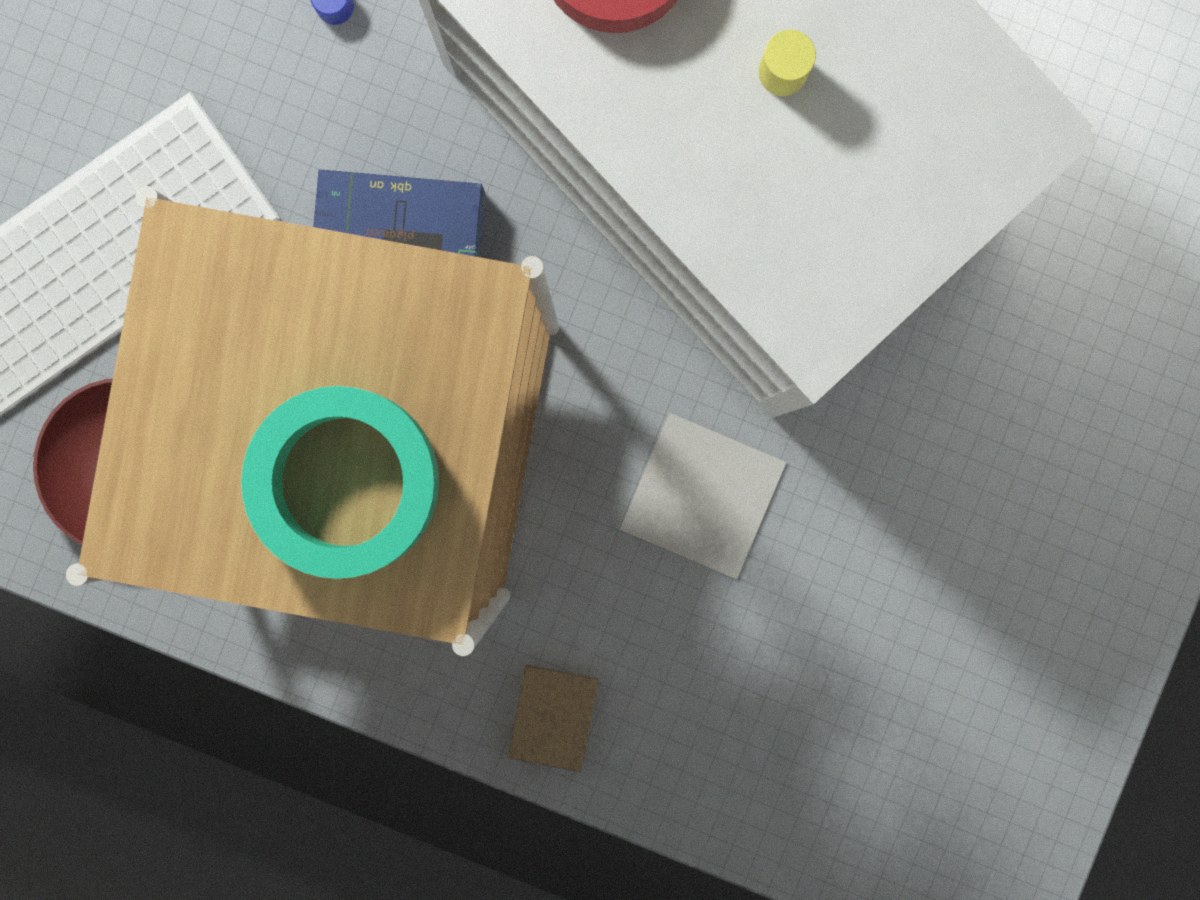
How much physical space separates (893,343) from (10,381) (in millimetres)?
740

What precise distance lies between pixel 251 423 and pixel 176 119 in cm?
66.7

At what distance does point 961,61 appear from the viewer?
1682mm

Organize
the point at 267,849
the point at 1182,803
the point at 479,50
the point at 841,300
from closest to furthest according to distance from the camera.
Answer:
the point at 841,300, the point at 479,50, the point at 267,849, the point at 1182,803

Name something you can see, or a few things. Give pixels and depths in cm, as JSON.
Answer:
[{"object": "cylinder", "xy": [786, 62], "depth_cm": 161.4}, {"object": "box", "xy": [402, 209], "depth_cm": 202.5}]

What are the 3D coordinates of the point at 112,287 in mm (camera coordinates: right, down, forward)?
(-407, -136, 2077)

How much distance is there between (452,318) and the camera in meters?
1.483

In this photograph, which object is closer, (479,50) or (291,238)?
(291,238)

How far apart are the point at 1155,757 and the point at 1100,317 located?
1064 mm

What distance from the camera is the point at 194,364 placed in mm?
1483

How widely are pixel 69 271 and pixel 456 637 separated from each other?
0.745 m

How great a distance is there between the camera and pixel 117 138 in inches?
82.49

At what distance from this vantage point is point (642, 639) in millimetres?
2091

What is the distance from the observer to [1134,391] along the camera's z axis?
2.094 metres

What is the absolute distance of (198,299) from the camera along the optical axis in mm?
1483

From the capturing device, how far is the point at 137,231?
6.826 ft

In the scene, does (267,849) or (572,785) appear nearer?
(572,785)

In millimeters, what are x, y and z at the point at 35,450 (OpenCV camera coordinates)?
(-464, 0, 2044)
